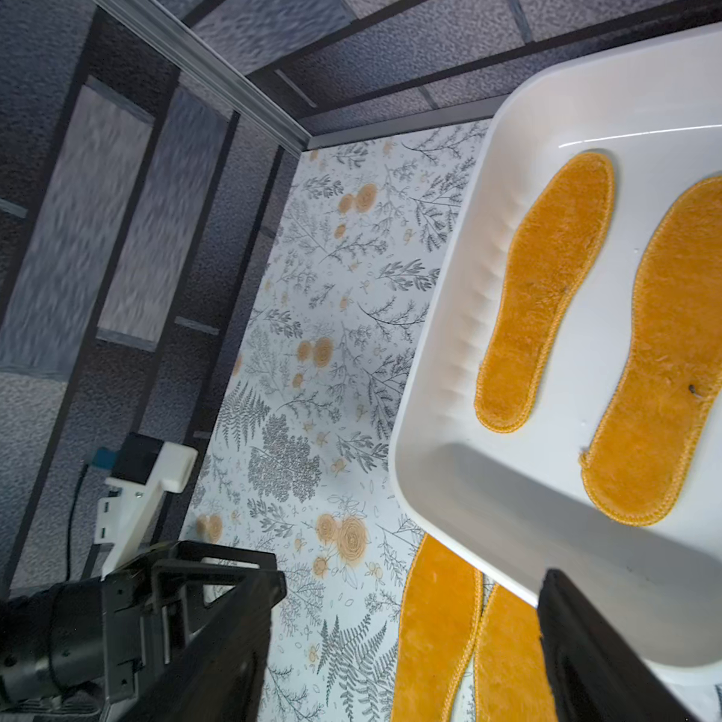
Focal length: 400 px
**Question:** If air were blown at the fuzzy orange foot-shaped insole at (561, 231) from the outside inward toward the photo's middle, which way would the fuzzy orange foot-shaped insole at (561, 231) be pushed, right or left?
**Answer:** left

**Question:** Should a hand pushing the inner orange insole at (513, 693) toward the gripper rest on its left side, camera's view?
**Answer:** no

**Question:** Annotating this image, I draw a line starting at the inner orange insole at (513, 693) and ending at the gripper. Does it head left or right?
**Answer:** left

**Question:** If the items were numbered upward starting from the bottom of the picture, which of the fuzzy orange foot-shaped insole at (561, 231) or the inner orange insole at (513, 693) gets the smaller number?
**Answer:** the inner orange insole

